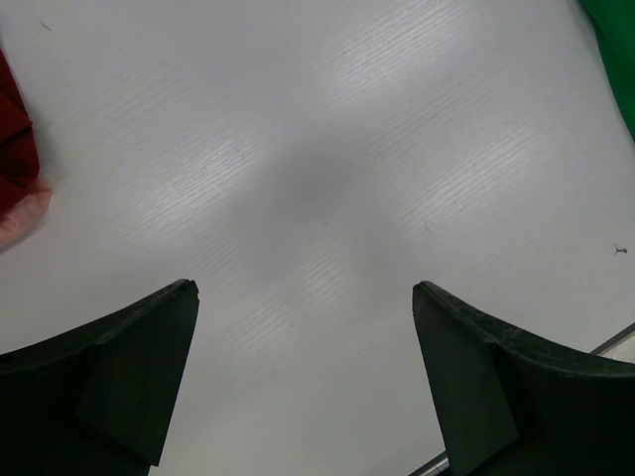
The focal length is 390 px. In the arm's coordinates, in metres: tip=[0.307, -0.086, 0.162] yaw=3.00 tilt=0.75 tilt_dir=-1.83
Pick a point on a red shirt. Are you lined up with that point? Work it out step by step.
Red shirt: pixel (16, 139)
Spot straight below the gripper: (290, 236)
Gap right in the picture: about -0.174 m
Gap up in the picture: about 0.069 m
Picture right, in the arm's axes = (cos(yaw), sin(yaw)) = (cos(3.00), sin(3.00)) = (-0.990, 0.141)
Picture up, in the arm's axes = (-sin(yaw), cos(yaw)) = (-0.141, -0.990)
Move = gap right * picture right + gap up * picture up = -0.174 * (-0.990, 0.141) + 0.069 * (-0.141, -0.990) = (0.163, -0.093) m
New position = tip + move = (0.307, -0.086) + (0.163, -0.093) = (0.470, -0.179) m
Length of the move = sqrt(0.163^2 + (-0.093)^2) = 0.188 m
Lined up (within 0.02 m)? 0.188 >= 0.02, so no
